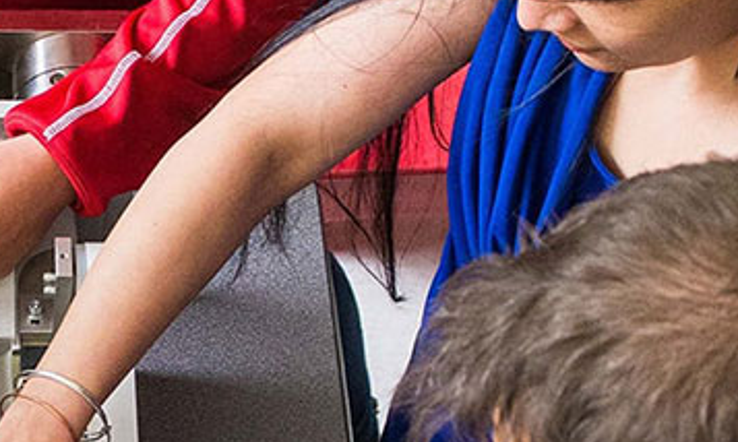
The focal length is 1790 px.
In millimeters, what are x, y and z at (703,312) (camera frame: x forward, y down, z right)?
(747, 38, 139)

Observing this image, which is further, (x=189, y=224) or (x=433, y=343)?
(x=189, y=224)

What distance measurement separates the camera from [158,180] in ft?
4.36

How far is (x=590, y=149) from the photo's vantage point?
129 centimetres

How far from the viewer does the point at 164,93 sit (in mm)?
1423

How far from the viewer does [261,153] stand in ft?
4.38

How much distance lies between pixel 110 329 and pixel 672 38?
44 cm

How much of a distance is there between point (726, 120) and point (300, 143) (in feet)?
1.05

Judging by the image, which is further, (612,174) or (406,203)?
(406,203)

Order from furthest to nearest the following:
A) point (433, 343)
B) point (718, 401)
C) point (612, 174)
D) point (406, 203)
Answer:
point (406, 203), point (612, 174), point (433, 343), point (718, 401)

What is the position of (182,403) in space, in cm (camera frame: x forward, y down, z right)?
(145, 15, -15)

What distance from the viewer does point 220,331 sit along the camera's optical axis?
1.51 m

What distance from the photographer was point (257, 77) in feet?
4.42

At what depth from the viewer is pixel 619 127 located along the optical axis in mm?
1304

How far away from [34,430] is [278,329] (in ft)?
1.18

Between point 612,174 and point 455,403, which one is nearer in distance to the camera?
point 455,403

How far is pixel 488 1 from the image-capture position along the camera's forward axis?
4.40 ft

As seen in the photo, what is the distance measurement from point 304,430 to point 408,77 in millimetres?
310

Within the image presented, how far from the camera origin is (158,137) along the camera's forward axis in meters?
1.43

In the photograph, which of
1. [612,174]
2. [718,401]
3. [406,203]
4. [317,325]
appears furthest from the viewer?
[406,203]

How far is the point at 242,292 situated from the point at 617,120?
392 mm

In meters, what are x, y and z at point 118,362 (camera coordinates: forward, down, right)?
(1.25, 0.10, -0.18)

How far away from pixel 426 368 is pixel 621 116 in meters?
0.45
